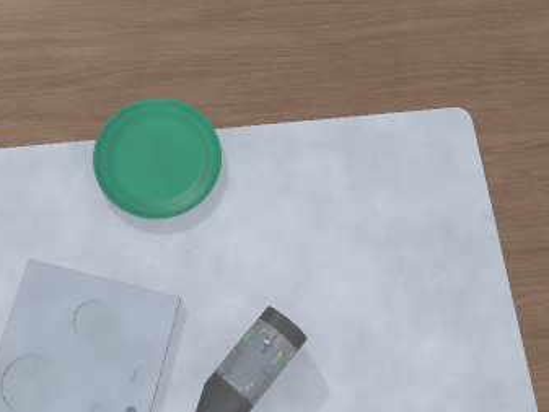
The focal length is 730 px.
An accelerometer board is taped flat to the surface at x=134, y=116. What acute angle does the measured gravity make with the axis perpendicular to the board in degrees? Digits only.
20
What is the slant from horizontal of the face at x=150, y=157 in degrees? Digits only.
0
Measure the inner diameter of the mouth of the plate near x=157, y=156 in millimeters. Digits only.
128
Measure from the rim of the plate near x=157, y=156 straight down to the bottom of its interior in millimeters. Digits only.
8
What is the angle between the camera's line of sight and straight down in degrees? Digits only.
16
